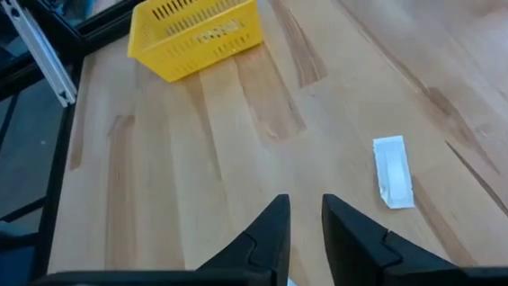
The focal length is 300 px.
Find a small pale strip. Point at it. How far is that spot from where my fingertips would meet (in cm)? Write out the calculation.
Where the fingertips would meet: pixel (313, 212), depth ~ 10.9 cm
Small pale strip: pixel (392, 171), depth ~ 21.5 cm
Ahead = object depth - fingertip depth = 21.5 - 10.9 = 10.6 cm
Right of the fingertips ~ 6.8 cm
Down from the fingertips ~ -1.2 cm
Total distance = sqrt(ahead**2 + right**2 + down**2) = sqrt(10.6**2 + 6.8**2 + (-1.2)**2) = 12.7 cm
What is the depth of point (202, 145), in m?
0.289
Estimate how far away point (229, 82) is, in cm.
32.5
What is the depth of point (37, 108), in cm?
43.7
